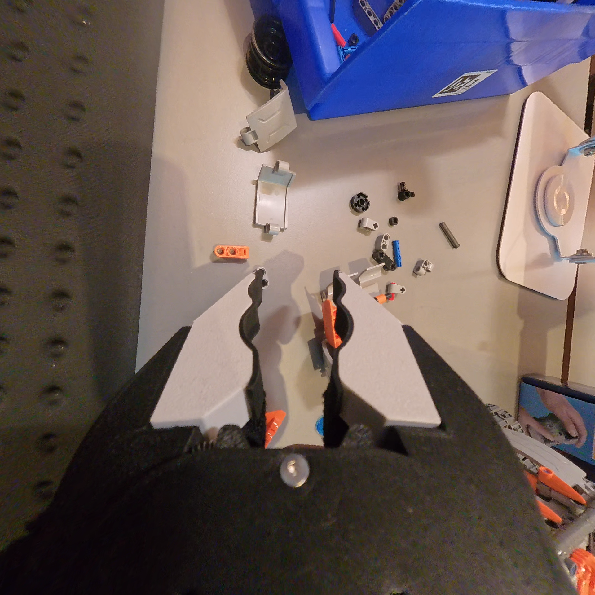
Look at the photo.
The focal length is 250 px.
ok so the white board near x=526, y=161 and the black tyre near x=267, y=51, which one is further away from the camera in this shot the white board
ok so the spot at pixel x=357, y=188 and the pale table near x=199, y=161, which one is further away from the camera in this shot the spot at pixel x=357, y=188
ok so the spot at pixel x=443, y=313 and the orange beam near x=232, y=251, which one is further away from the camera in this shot the spot at pixel x=443, y=313
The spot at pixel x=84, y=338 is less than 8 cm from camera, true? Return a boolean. false
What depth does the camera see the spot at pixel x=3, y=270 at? roughly 11.6 cm
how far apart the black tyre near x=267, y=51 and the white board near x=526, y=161 roughly 31.4 cm
